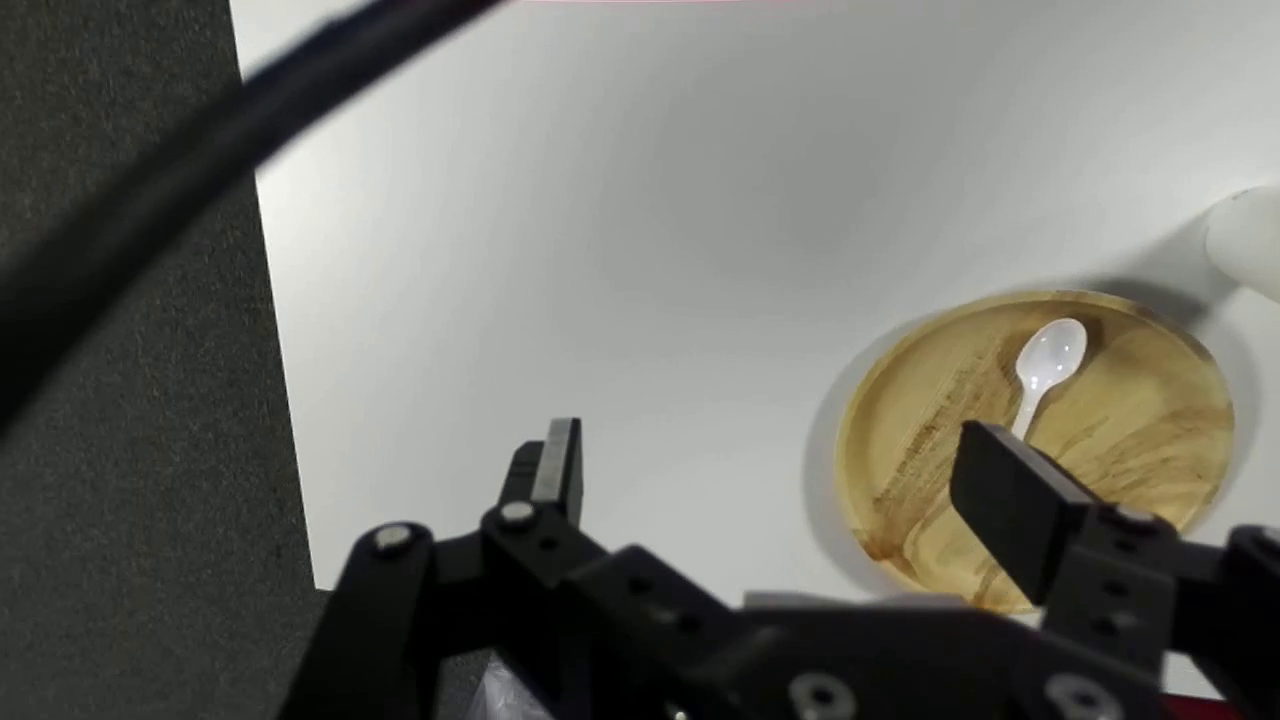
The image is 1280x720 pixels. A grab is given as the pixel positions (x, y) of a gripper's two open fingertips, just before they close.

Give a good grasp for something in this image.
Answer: [[826, 501], [876, 488]]

